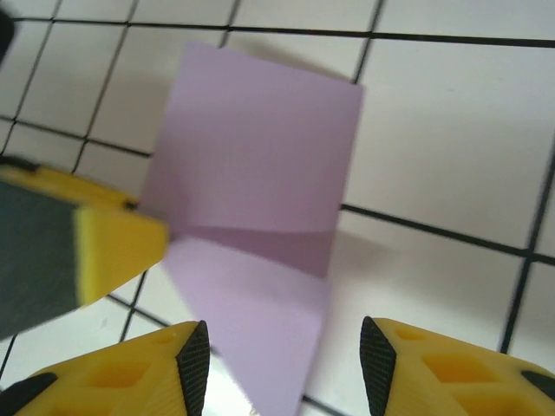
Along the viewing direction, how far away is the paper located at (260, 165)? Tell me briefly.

Maybe 19.0 cm.

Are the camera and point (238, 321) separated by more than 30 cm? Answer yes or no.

no

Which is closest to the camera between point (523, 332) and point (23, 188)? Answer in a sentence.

Point (23, 188) is closest.

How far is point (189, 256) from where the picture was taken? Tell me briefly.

Depth: 16.8 cm.

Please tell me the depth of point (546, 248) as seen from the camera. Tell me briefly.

14.7 cm or so.

